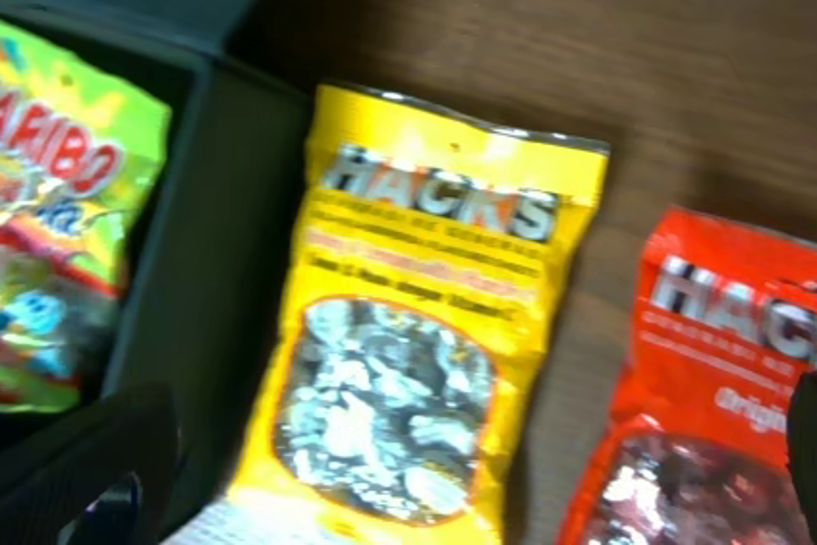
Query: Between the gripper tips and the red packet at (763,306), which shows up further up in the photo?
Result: the red packet at (763,306)
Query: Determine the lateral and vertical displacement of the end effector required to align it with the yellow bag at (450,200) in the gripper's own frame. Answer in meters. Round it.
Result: left: 0.01 m, down: 0.03 m
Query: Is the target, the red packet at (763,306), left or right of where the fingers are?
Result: right
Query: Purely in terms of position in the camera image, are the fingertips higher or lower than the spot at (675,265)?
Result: lower
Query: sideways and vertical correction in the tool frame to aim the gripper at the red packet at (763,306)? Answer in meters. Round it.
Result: right: 0.10 m, down: 0.05 m
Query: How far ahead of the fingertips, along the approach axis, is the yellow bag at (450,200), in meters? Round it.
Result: 0.14 m
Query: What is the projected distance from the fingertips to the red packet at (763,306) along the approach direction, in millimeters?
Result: 105 mm
